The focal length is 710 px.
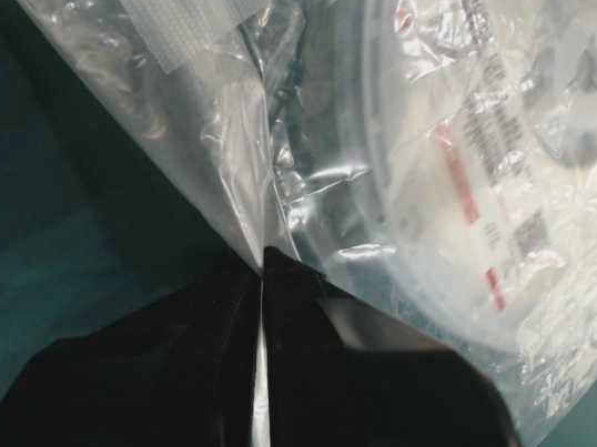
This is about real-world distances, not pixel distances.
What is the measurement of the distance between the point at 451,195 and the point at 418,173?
11mm

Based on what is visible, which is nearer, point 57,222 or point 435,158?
point 57,222

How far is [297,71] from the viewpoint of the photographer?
0.155 metres

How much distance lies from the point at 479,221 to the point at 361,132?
0.042 meters

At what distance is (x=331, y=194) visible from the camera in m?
0.161

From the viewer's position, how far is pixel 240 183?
0.149 m

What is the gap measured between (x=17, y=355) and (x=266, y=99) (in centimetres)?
7.5

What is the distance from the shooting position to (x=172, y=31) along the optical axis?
0.135m

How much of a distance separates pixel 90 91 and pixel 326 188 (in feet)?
0.185

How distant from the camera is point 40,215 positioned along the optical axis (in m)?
0.110

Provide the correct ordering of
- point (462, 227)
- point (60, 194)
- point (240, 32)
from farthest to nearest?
1. point (462, 227)
2. point (240, 32)
3. point (60, 194)

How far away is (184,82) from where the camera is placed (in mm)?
138

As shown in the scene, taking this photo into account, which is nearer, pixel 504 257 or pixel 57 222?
pixel 57 222

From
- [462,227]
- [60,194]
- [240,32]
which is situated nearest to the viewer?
[60,194]

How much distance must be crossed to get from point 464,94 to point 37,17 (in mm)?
99

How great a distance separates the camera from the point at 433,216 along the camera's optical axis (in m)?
0.173

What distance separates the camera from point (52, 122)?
109 mm

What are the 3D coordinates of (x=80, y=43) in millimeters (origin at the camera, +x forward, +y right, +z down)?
(127, -39, -32)

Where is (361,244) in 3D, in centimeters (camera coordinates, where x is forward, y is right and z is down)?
(16.6, 1.5, 0.5)

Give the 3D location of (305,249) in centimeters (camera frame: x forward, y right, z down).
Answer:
(16.1, 0.2, 0.6)

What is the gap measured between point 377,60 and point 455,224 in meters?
0.046

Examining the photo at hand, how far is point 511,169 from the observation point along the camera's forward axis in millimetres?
182

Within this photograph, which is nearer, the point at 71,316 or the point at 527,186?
the point at 71,316
